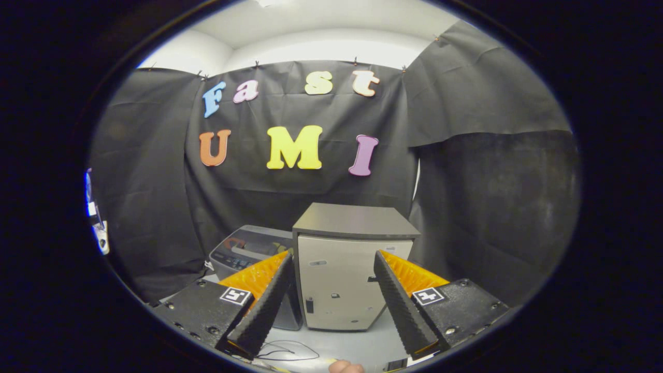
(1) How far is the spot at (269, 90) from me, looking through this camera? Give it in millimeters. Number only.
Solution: 969
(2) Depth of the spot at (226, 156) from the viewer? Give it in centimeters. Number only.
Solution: 102.6
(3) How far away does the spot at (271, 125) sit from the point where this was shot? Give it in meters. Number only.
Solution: 0.997
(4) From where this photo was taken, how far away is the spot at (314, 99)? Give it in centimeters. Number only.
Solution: 98.1
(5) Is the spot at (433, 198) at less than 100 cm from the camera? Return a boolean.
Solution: true
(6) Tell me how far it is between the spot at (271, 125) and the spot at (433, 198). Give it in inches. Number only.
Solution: 45.4
